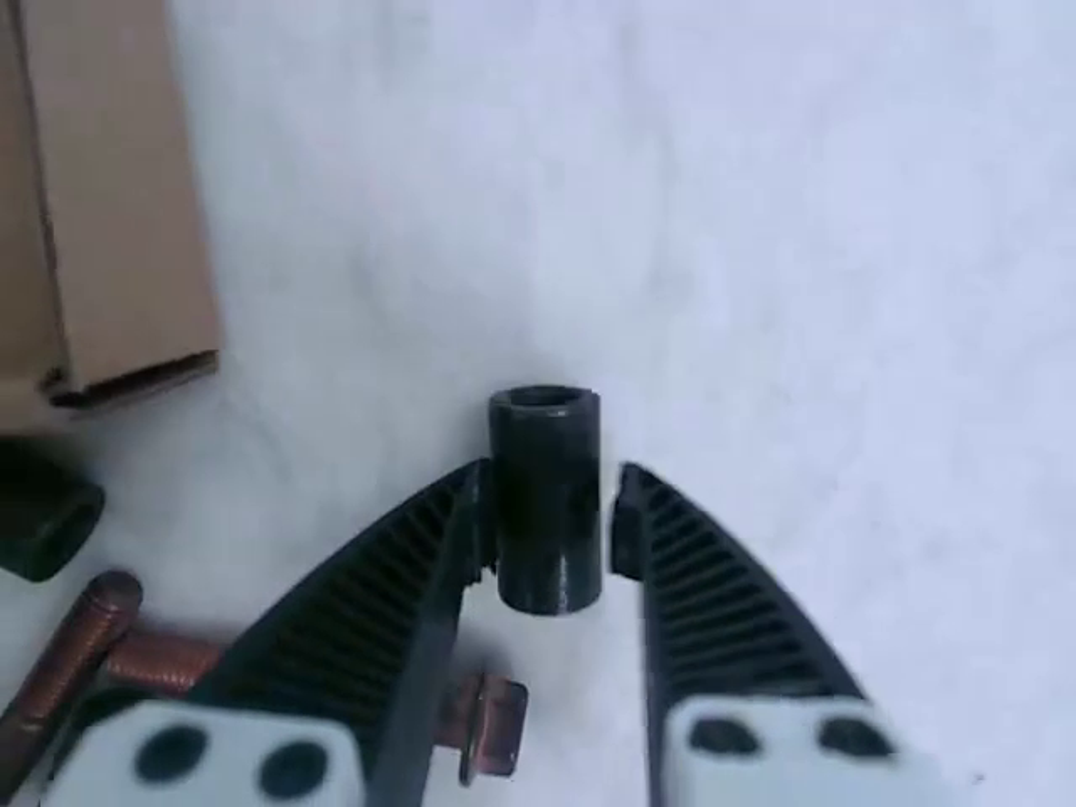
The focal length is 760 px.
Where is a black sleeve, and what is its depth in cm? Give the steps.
Location: (545, 486)
Opposite edges: (543, 385), (547, 614)
Size in the image = √((547 − 543)² + (614 − 385)²) = 229 px
Physical size ≈ 3.7 cm
Depth = focal length × physical size ÷ size in the image = 760 × 3.7 ÷ 229 = 12.3 cm
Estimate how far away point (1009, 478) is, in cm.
13.2
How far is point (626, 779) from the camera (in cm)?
14.2
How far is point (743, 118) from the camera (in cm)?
12.1
